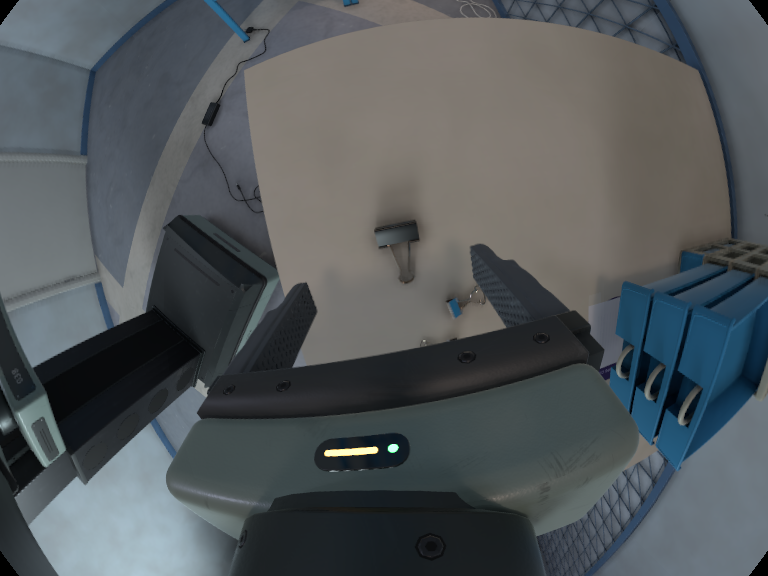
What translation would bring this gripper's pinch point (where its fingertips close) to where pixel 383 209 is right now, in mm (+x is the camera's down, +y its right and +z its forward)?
(-73, -5, 88)

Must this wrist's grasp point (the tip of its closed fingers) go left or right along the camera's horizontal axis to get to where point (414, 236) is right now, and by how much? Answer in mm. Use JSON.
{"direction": "right", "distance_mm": 26}

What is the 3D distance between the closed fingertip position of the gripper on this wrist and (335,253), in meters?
0.119

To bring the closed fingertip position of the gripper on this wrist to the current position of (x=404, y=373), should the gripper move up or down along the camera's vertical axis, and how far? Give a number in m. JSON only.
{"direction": "down", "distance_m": 0.026}

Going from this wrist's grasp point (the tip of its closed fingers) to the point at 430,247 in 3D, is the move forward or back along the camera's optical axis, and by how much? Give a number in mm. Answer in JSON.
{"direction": "forward", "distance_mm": 94}

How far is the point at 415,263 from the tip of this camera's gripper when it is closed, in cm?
10.5

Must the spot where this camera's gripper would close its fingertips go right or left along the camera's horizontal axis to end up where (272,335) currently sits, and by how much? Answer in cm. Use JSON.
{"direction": "left", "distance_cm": 5.8}

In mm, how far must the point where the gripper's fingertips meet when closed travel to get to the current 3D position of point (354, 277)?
112

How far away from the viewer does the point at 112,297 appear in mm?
1190

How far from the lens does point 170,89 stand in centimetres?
89.3

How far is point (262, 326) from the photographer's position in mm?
136

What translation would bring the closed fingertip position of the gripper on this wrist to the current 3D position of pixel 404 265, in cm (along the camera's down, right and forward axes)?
(-1.8, 1.7, 10.0)

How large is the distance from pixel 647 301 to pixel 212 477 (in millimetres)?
317

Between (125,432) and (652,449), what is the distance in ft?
4.512

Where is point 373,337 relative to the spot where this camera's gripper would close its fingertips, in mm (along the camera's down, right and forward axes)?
(60, -16, 120)

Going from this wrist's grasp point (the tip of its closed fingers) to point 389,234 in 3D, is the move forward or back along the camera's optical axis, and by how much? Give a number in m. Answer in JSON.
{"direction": "forward", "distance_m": 0.080}

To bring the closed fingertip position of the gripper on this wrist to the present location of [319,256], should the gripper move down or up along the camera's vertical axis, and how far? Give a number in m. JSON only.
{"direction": "up", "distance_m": 0.028}

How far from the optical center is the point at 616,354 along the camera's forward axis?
0.960ft

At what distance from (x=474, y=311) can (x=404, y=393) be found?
0.818ft

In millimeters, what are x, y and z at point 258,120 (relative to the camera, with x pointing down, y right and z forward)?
(-190, -142, 257)
